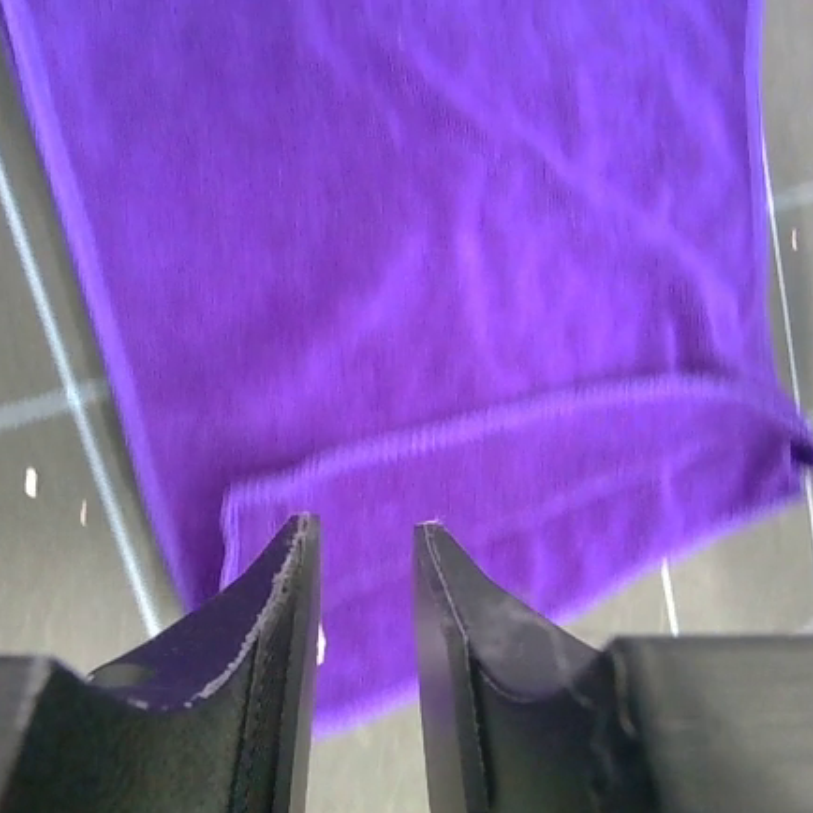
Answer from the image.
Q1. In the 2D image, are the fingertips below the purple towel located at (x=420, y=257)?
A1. yes

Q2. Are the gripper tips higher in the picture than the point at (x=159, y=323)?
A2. no

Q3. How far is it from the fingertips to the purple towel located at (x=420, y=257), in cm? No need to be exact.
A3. 14 centimetres

